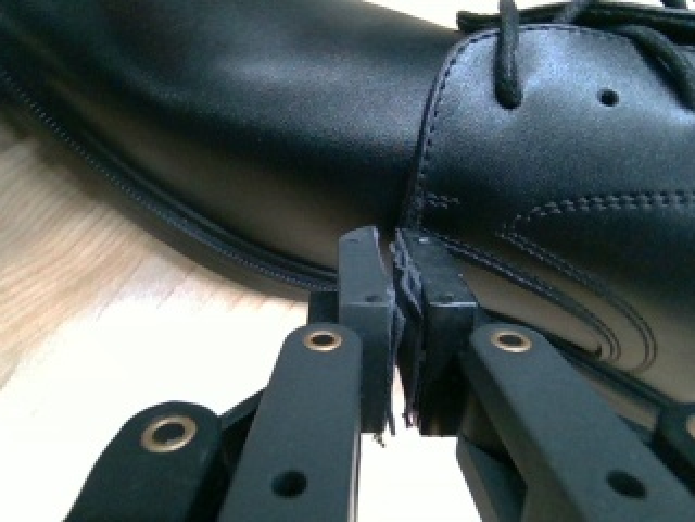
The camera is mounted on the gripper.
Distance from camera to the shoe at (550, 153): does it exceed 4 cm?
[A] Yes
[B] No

A

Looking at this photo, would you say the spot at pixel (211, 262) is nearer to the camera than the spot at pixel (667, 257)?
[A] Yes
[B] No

B

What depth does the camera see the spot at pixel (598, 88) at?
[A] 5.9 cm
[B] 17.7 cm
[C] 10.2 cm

C

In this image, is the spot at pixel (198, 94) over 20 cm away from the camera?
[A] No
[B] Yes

A

